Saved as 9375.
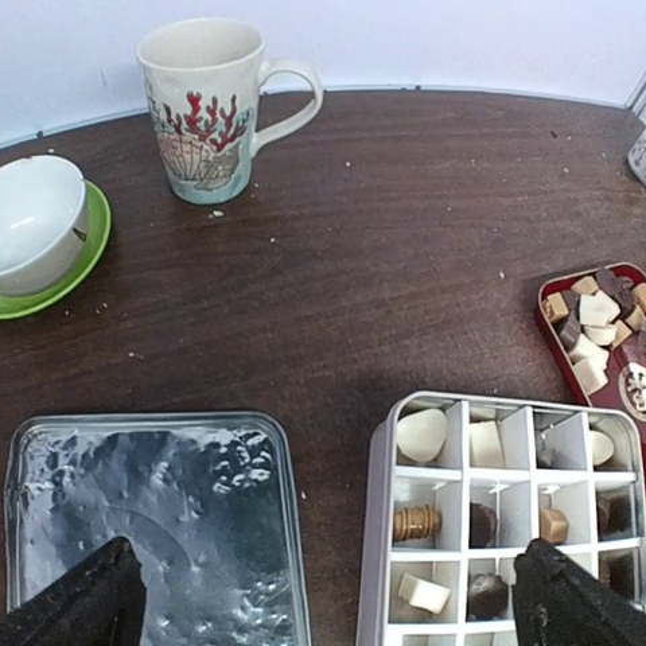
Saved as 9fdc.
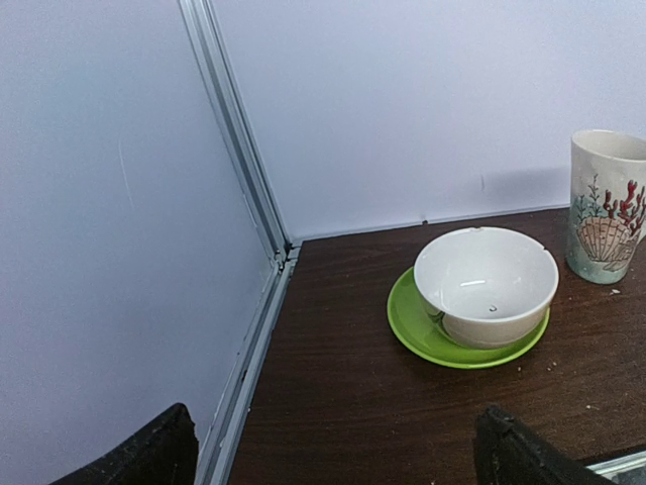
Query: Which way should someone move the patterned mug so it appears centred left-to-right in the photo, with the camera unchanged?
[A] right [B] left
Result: [B]
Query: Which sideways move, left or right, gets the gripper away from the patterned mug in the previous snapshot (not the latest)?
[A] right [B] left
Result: [A]
